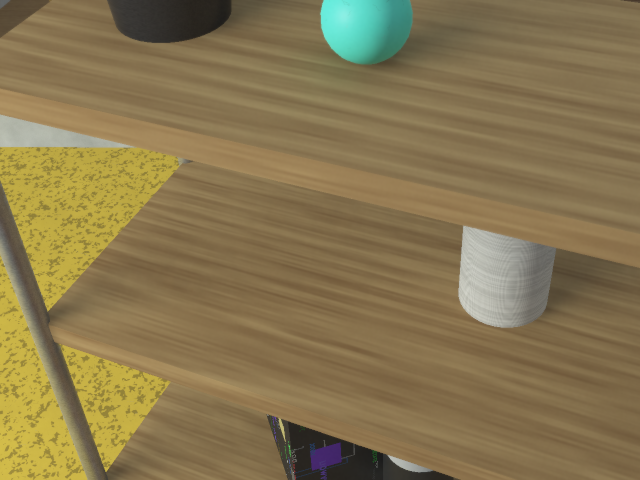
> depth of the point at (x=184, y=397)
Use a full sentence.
The distance between the lens and the point at (x=184, y=397) is 67.6 cm.
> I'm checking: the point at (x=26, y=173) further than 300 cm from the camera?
No.
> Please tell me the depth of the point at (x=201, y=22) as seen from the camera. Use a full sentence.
The point at (x=201, y=22) has a depth from the camera of 42.0 cm.
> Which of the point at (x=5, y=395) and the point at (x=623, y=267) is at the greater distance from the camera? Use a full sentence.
Between the point at (x=5, y=395) and the point at (x=623, y=267), the more distant from the lens is the point at (x=5, y=395).
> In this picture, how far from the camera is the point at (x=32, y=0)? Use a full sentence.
The point at (x=32, y=0) has a depth from the camera of 363.7 cm.
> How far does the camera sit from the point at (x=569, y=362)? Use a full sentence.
In camera coordinates, the point at (x=569, y=362) has a depth of 47.4 cm.
